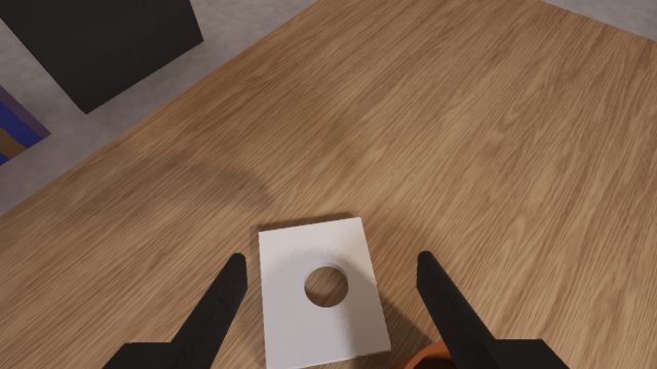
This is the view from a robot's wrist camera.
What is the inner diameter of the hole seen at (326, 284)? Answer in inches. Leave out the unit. 1.4
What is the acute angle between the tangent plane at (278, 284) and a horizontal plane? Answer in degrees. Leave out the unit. 0
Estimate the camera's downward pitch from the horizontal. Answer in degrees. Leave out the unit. 58
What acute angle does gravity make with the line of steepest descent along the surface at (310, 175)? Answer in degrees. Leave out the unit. 90
